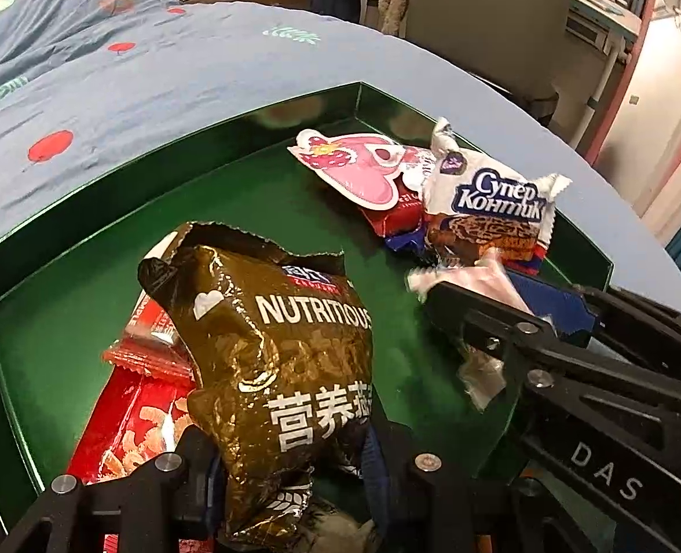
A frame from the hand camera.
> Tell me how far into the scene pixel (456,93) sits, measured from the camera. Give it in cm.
That's 33.8cm.
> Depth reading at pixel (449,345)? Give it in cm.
Close to 15.3cm.
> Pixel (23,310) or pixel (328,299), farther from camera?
I'd go with pixel (23,310).
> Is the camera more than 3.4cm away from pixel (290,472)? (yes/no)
yes
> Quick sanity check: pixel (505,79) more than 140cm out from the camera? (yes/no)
no
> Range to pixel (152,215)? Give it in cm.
Close to 17.3cm.
